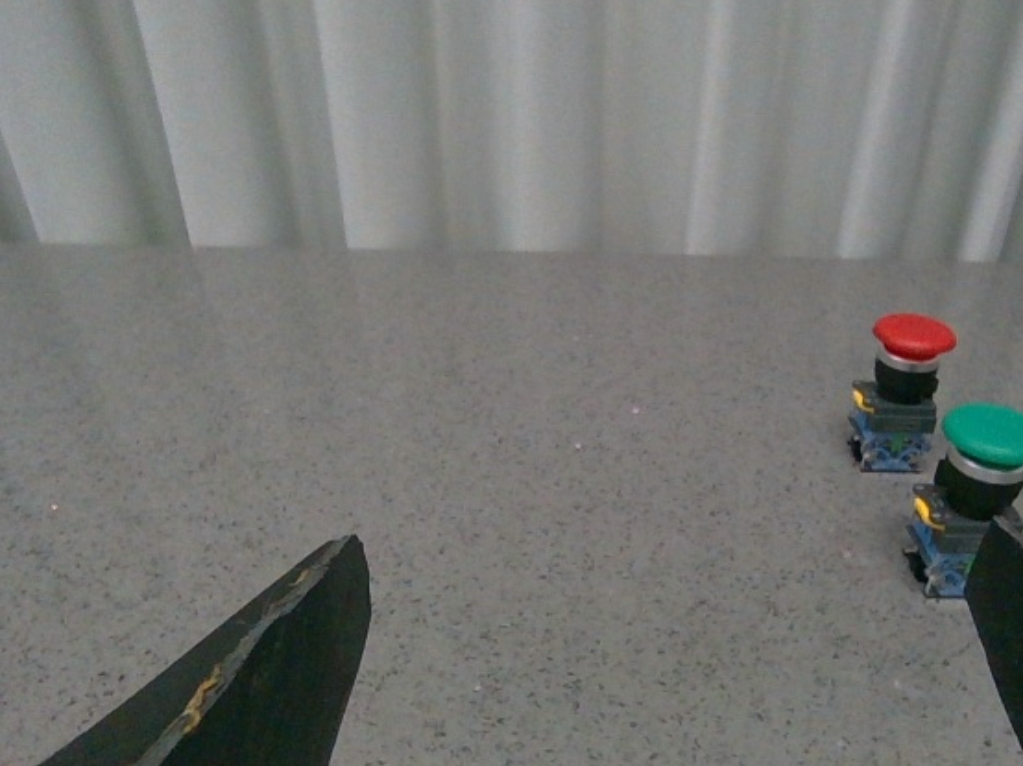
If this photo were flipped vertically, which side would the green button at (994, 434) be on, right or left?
right

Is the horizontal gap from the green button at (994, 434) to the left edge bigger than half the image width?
yes

